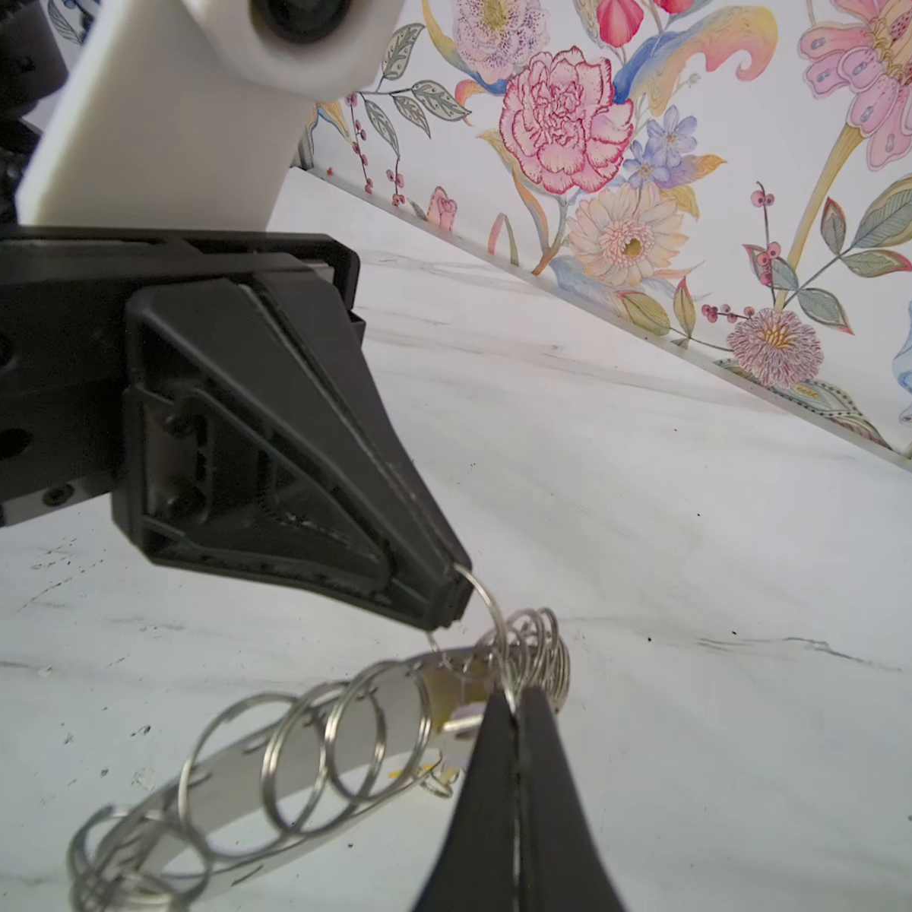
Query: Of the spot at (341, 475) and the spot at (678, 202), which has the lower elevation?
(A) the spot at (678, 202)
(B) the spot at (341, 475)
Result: A
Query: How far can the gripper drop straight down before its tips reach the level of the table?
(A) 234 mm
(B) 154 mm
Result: A
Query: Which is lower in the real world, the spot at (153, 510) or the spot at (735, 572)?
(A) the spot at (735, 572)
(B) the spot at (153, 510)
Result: A
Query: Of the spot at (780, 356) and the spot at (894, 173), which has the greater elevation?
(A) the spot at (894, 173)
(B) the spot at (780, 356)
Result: A
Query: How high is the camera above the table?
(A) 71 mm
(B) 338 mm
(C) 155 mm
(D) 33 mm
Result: B
